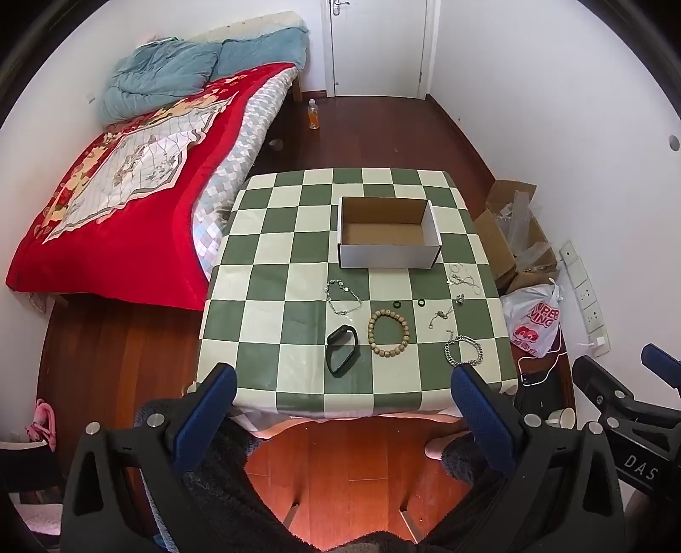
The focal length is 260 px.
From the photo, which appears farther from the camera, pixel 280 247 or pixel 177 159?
pixel 177 159

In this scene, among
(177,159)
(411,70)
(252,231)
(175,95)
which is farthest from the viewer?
(411,70)

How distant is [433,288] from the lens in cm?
46.6

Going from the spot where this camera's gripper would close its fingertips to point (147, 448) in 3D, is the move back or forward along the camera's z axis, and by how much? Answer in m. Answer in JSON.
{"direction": "back", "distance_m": 0.083}

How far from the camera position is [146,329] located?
35.62 inches

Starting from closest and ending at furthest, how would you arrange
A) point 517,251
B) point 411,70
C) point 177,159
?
point 177,159 < point 517,251 < point 411,70

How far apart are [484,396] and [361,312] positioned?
1.213ft

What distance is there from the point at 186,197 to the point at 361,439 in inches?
33.67

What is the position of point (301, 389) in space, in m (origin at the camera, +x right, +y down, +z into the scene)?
(-0.063, 0.158, 0.384)

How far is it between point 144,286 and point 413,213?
2.632 ft

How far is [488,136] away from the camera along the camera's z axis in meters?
1.17

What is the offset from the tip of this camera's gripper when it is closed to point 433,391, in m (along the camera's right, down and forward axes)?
(0.146, 0.129, 0.245)

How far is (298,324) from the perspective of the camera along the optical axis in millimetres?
439

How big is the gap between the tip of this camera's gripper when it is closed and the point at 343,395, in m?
0.28

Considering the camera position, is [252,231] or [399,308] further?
[252,231]

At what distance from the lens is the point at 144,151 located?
2.459 ft

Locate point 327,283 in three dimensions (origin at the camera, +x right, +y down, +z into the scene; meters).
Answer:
(-0.027, -0.009, 0.477)

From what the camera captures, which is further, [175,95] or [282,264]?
[175,95]

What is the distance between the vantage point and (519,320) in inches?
29.94

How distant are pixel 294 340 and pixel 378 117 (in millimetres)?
1963

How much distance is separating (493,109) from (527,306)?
44.66 inches

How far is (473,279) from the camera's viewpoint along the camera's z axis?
473 millimetres

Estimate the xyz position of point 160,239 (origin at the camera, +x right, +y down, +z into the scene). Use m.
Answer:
(-0.455, -0.122, 0.530)

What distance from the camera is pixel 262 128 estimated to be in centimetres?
86.9

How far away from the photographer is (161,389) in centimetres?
78.3

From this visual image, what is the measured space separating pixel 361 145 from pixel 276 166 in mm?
553

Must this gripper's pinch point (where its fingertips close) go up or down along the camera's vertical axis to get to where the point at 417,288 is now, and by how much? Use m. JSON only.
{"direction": "up", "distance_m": 0.035}
